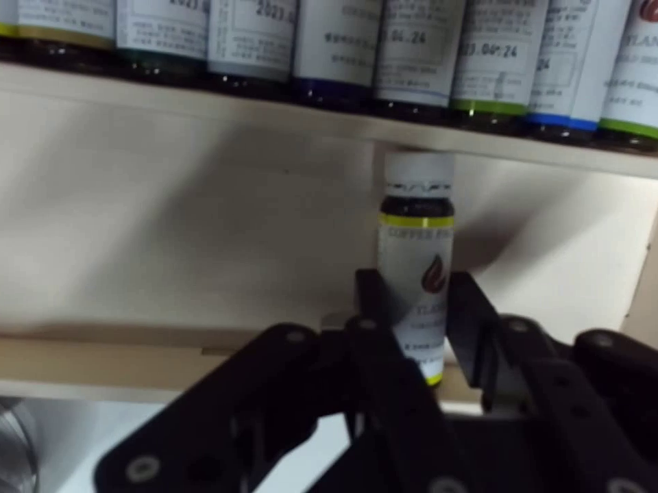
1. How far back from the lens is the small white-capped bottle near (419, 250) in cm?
15.3
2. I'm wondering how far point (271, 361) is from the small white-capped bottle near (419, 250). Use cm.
6.3
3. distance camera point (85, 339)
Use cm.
17.0
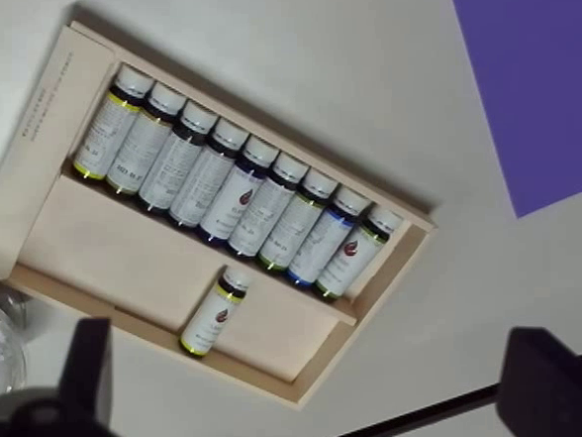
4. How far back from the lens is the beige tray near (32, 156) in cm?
45.3
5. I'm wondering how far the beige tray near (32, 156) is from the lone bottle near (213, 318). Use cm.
17.5
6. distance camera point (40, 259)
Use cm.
50.7
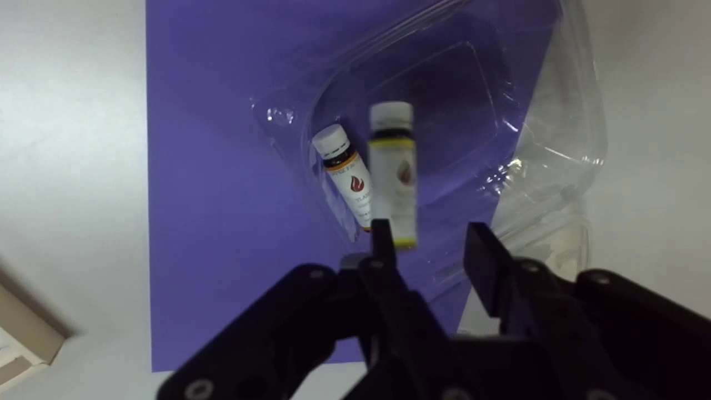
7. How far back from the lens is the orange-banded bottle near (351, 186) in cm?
25.7
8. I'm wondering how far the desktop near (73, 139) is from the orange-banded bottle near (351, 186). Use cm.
16.9
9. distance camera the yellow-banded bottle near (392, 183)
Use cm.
23.5
